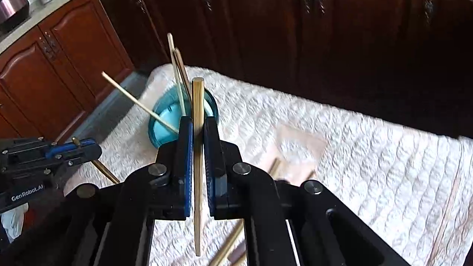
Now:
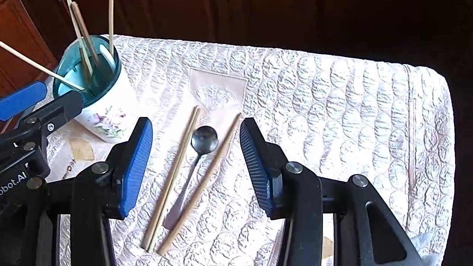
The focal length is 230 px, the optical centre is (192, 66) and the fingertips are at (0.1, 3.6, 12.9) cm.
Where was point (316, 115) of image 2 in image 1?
[376, 183]
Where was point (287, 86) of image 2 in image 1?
[359, 153]
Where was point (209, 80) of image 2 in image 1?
[293, 135]
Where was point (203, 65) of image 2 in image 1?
[291, 120]
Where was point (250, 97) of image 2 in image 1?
[326, 158]
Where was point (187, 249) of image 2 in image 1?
out of view
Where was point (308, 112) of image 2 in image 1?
[371, 179]
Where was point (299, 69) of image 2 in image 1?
[373, 139]
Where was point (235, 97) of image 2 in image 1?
[313, 155]
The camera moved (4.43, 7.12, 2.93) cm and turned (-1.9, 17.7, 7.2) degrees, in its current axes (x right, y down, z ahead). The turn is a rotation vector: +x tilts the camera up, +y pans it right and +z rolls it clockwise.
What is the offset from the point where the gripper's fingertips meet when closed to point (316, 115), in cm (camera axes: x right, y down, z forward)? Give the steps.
In image 1: (376, 183)
Lens distortion: too large to triangulate
Depth: about 29.9 cm
Right of the camera: about 18.2 cm
Down from the camera: about 7.3 cm
Offset = (right, down, depth) - fingertips = (18.2, 7.3, 29.9) - (0.1, 3.6, 12.9) = (18.1, 3.7, 17.0) cm
Is that point where the fingertips would close? no
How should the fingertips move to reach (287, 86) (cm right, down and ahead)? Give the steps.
In image 1: (359, 153)
Lens distortion: too large to triangulate
Depth: about 32.7 cm
Right of the camera: about 14.4 cm
Down from the camera: about 3.1 cm
Offset = (right, down, depth) - fingertips = (14.4, 3.1, 32.7) - (0.1, 3.6, 12.9) = (14.3, -0.5, 19.8) cm
Is that point where the fingertips would close? no
